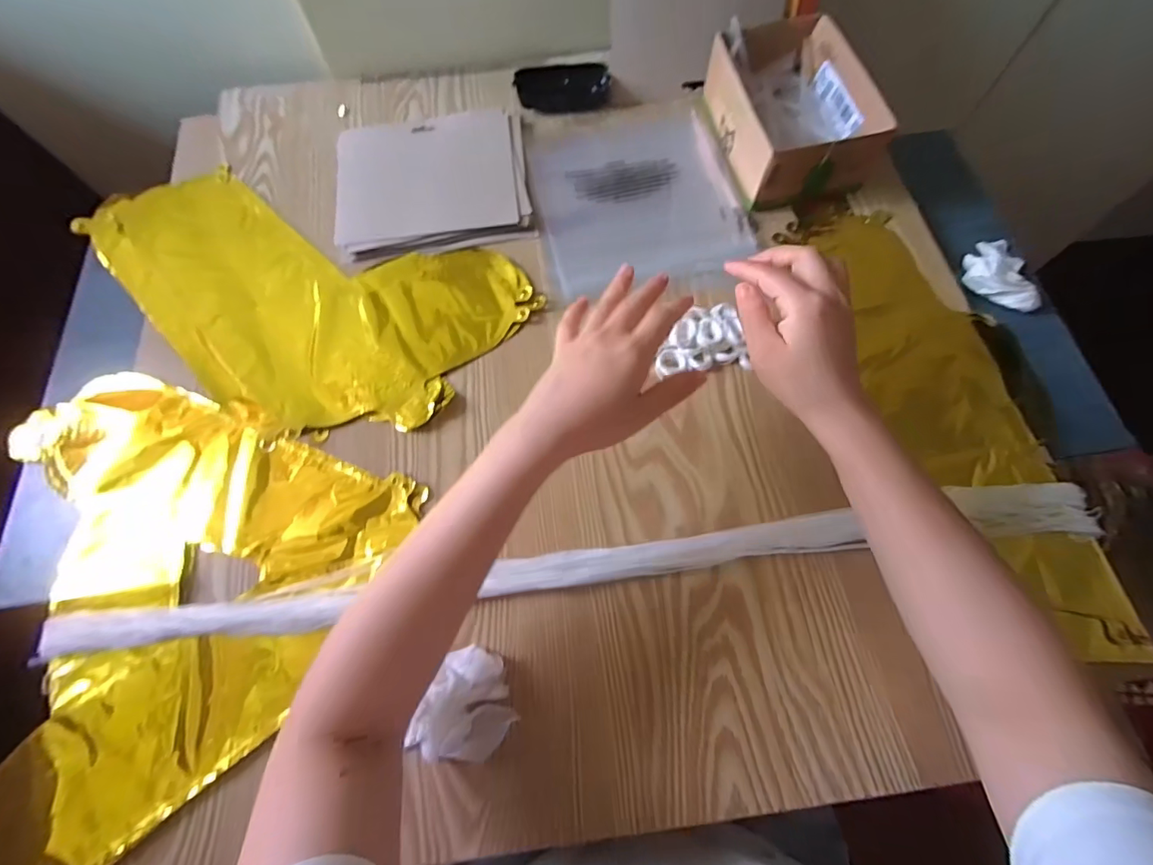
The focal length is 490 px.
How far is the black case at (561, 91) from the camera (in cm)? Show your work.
Endpoints: (516, 93), (611, 84)
True size ≈ 11.1 cm
Size in the image = √((611 − 516)² + (93 − 84)²) = 95 px
Distance = focal length × true size / size in the image = 490 × 11.1 / 95 = 57.3 cm
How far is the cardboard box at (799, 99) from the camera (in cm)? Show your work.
Endpoints: (796, 17), (796, 201)
True size ≈ 19.5 cm
Size in the image = 201 − 17 = 184 px
Distance = focal length × true size / size in the image = 490 × 19.5 / 184 = 51.9 cm
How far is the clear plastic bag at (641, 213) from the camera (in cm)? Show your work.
Endpoints: (537, 221), (734, 185)
True size ≈ 21.8 cm
Size in the image = √((734 − 537)² + (221 − 185)²) = 200 px
Distance = focal length × true size / size in the image = 490 × 21.8 / 200 = 53.4 cm
